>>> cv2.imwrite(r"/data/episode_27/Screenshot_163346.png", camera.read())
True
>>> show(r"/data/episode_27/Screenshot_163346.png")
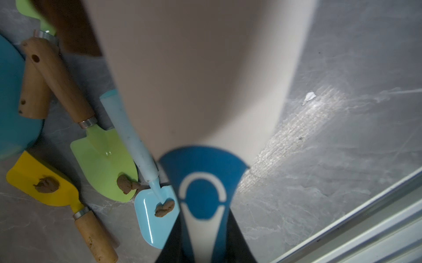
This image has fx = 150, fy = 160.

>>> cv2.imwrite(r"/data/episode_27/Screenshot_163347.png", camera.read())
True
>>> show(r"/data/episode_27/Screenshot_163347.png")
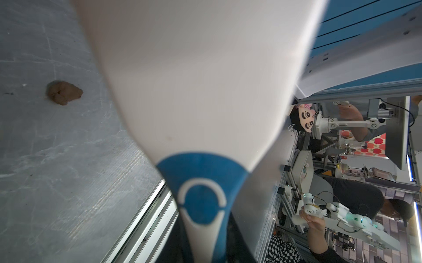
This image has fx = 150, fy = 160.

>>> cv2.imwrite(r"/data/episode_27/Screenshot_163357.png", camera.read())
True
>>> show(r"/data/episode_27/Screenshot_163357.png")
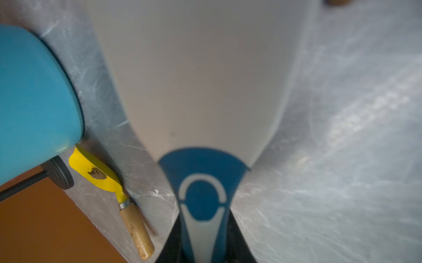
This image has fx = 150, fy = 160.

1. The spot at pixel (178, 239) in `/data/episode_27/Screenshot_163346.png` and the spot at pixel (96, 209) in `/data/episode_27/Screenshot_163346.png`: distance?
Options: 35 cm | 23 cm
23 cm
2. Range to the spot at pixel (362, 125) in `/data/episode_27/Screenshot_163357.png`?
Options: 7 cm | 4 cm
7 cm
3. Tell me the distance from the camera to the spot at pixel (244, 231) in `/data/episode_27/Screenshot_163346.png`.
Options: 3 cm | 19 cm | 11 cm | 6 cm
19 cm
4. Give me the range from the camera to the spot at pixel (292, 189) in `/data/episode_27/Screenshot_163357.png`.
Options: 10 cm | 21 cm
10 cm
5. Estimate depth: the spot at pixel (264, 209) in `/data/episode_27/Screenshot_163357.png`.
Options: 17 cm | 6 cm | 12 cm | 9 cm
12 cm
